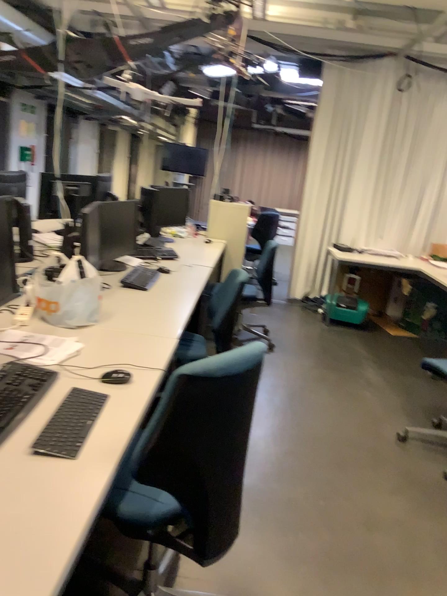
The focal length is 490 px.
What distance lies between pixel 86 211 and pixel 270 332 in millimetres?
2648

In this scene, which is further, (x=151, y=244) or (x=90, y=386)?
(x=151, y=244)

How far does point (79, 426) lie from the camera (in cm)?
130

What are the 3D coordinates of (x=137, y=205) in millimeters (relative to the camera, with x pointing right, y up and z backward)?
(-649, 681, -3689)

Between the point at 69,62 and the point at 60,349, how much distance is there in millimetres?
2554

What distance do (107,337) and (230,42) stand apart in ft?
6.21

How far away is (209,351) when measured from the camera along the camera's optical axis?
3.03 m

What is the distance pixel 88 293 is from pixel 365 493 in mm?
1625

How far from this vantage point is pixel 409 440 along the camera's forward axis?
2957 millimetres

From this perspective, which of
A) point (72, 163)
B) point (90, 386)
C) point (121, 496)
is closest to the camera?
point (121, 496)

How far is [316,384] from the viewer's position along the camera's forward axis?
3645 mm

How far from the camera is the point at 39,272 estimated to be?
2.14 meters

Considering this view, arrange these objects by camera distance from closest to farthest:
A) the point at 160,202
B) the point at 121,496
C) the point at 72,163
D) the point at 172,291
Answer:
the point at 121,496
the point at 172,291
the point at 72,163
the point at 160,202

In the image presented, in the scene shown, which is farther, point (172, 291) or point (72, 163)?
point (72, 163)

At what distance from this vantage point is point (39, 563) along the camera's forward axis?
0.86 m

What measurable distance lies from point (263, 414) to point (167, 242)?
1732 mm

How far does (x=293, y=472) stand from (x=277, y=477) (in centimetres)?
11

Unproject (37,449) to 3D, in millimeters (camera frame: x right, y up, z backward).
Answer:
(-446, -365, -1179)

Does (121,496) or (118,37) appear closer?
(121,496)

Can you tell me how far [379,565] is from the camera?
196cm

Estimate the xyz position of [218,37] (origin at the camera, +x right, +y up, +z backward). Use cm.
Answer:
(-3, 149, -284)

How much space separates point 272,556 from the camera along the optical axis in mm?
1939

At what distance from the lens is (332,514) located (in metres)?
2.22
